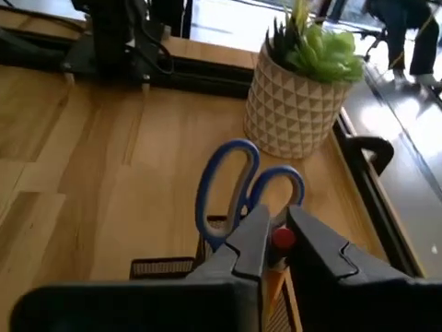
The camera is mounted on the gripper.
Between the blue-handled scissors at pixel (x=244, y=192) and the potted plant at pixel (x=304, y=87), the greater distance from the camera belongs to the potted plant.
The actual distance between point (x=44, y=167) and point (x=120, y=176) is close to 8 cm.
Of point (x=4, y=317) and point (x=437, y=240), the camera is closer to point (x=4, y=317).
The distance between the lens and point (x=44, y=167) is 34 cm.
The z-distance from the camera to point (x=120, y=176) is 35 cm.
